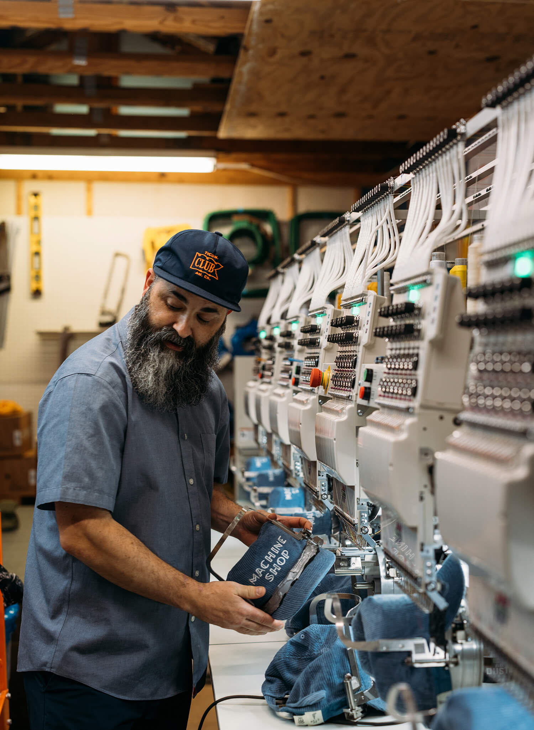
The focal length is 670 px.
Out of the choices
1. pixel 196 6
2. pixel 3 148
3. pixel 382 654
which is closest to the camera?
pixel 382 654

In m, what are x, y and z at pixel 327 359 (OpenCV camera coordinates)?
(0.25, -0.02, 2.74)

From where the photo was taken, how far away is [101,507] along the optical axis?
1.71 metres

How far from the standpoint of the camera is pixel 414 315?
5.39 feet

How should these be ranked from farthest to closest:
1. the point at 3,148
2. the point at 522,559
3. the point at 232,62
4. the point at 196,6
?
the point at 3,148 > the point at 232,62 > the point at 196,6 > the point at 522,559

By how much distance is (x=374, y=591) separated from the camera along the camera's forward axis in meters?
2.29

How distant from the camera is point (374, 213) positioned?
236 cm

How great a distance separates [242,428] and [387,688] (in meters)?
4.95

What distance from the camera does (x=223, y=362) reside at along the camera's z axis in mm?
7469

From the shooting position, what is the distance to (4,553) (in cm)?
577

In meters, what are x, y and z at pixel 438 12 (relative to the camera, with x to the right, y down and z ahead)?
(0.94, -1.93, 3.67)

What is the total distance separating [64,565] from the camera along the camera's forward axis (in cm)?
182

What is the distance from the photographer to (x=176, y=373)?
6.37ft

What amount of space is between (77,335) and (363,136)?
3867 mm

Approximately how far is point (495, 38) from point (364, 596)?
3358 millimetres

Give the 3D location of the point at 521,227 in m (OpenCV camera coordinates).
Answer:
(0.44, -0.24, 1.16)

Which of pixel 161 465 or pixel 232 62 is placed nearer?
pixel 161 465

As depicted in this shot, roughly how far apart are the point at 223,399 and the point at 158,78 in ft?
19.4

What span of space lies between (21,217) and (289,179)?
306 cm

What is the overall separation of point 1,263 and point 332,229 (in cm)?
551

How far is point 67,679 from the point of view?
1780 millimetres

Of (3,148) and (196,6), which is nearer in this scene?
(196,6)

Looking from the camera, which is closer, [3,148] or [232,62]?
[232,62]
